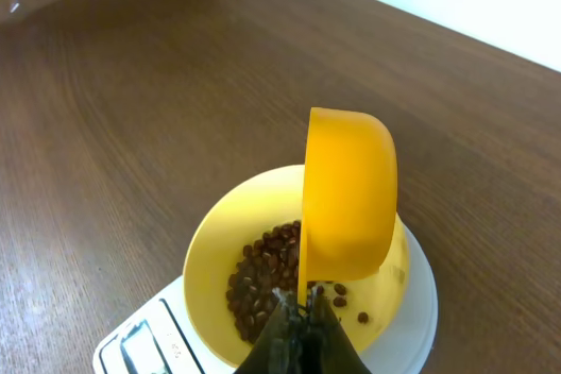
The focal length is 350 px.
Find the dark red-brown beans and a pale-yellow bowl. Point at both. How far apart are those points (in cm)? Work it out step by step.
Dark red-brown beans: pixel (264, 275), depth ≈ 21.3 cm
Pale-yellow bowl: pixel (210, 243), depth ≈ 20.4 cm
Offset across the image ≈ 3.7 cm
Depth offset = 21.3 − 20.4 = 0.9 cm
Straight-line distance = √(offset across the image² + depth offset²) = √(3.7² + 0.9²) = 3.8 cm
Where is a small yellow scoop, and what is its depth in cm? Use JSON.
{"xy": [350, 196], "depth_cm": 9.7}
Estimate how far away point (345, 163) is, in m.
0.099
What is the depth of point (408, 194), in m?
0.292
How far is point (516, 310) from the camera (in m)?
0.226
